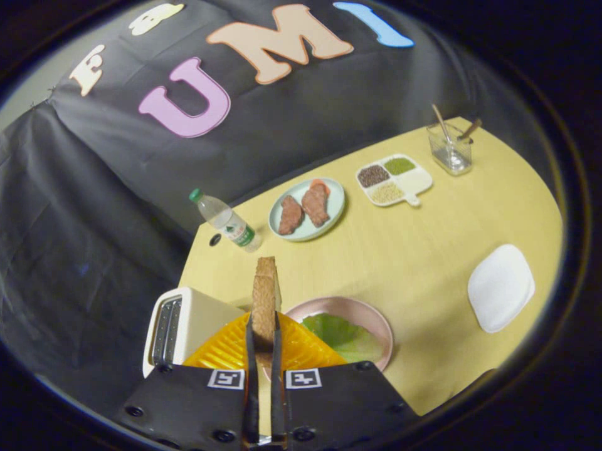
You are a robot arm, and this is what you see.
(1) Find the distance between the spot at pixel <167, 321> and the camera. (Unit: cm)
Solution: 22.8 centimetres
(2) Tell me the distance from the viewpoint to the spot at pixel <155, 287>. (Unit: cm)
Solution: 67.3 centimetres
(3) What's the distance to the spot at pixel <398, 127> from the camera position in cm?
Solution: 61.6 centimetres
